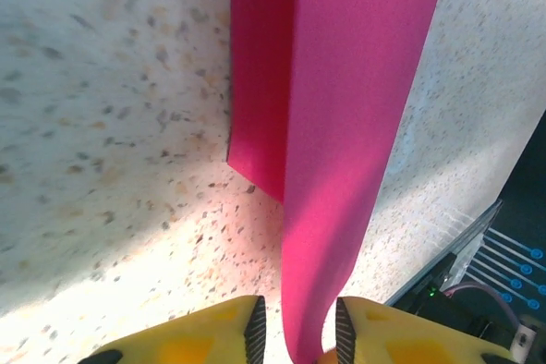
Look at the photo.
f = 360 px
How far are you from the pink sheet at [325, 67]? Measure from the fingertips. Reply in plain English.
Distance from the claw tips to the pink sheet at [325, 67] is estimated at 6.7 cm.
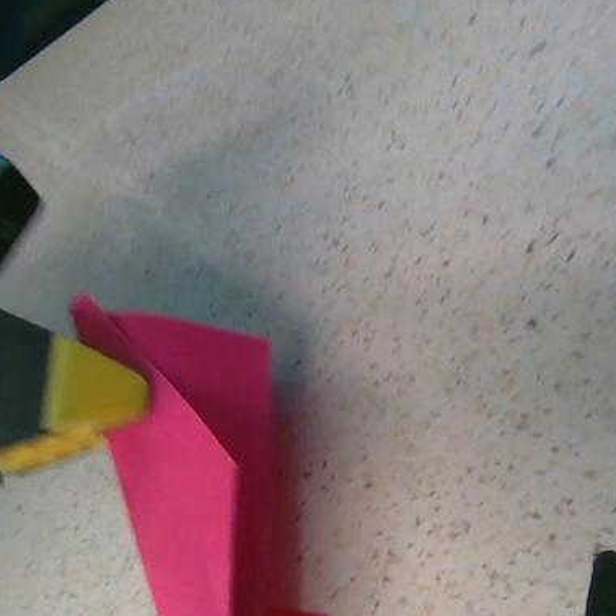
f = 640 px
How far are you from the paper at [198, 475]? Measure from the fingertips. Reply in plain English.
Distance from the claw tips to the paper at [198, 475] is estimated at 13.9 cm.
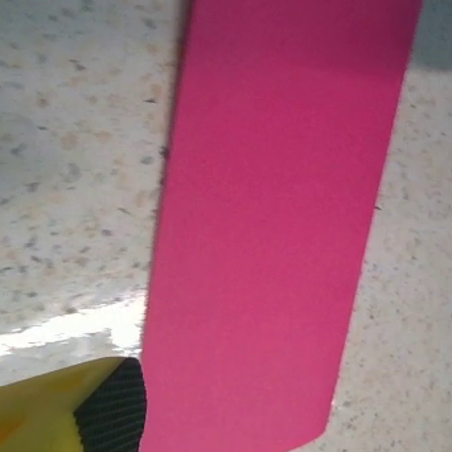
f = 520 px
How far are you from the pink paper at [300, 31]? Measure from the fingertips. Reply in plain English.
Distance from the claw tips to the pink paper at [300, 31] is estimated at 12.2 cm.
